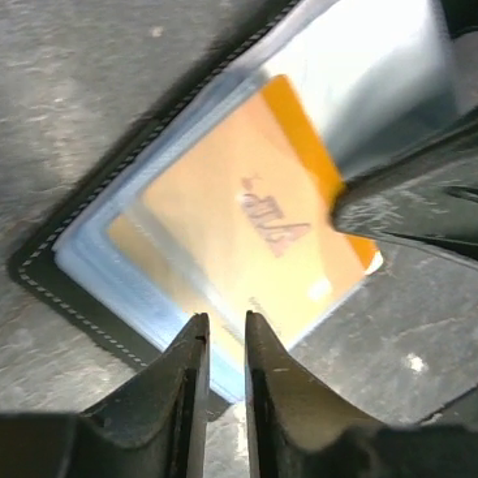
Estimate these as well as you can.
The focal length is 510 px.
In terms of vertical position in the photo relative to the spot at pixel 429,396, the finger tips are further up.
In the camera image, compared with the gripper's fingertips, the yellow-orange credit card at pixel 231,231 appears higher.
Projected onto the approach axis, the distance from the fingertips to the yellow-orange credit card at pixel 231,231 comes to 3 centimeters.
